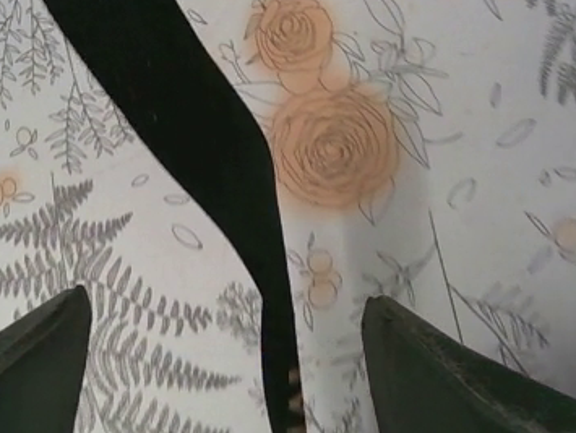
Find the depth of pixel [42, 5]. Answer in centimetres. Approximately 23.3 cm.
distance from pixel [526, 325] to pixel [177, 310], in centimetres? Looks like 11.1 cm.
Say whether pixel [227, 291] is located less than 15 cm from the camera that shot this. No.
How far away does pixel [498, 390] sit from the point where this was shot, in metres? Roughly 0.091 m from the viewpoint.
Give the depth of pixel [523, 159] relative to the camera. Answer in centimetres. I'd estimate 20.5 cm.
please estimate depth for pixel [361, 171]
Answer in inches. It's 8.3 in away.
